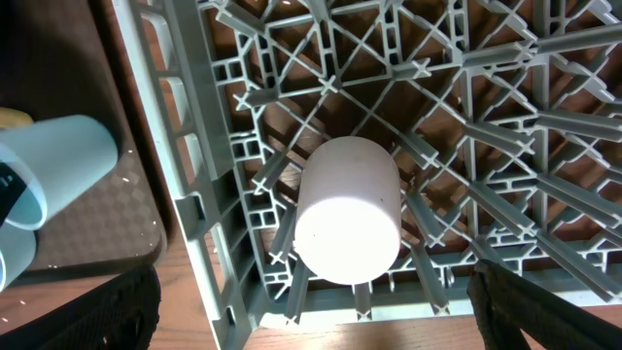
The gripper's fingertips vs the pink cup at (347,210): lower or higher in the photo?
lower
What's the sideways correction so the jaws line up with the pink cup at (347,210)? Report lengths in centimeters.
right by 2.0 cm
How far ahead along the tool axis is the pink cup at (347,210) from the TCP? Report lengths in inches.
approximately 2.7 in
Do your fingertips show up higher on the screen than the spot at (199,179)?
no
